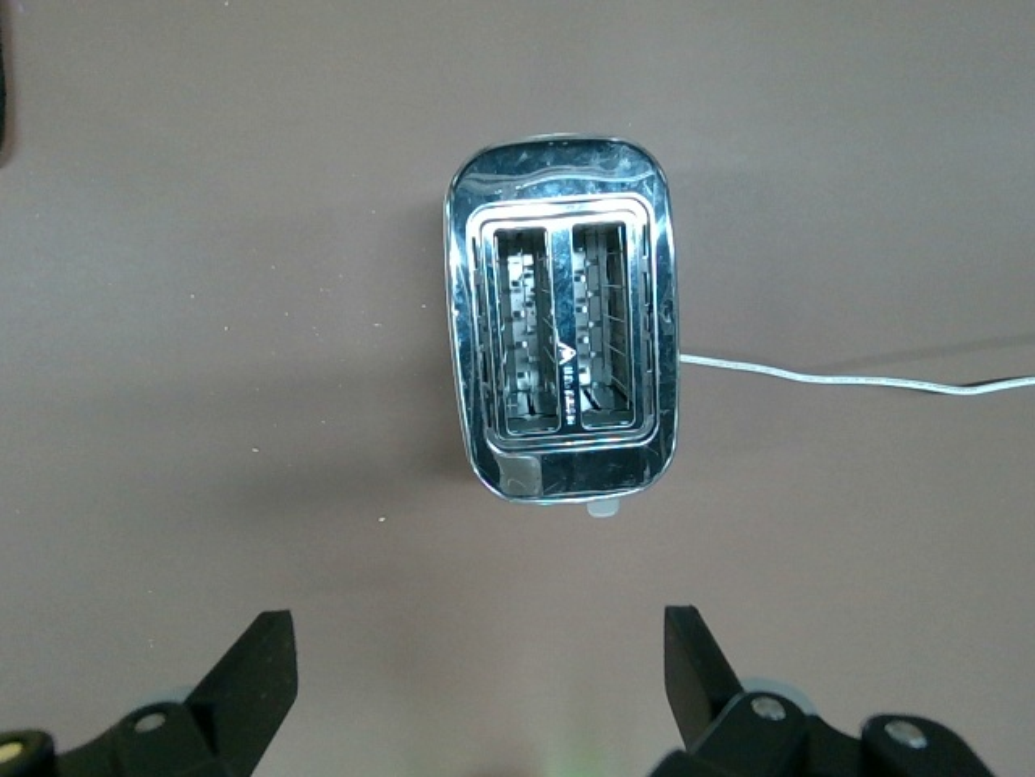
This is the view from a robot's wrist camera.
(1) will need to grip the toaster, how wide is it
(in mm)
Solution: Maybe 153 mm.
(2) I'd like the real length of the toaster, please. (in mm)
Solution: I make the toaster about 246 mm.
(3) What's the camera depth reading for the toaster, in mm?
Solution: 420 mm from the camera.
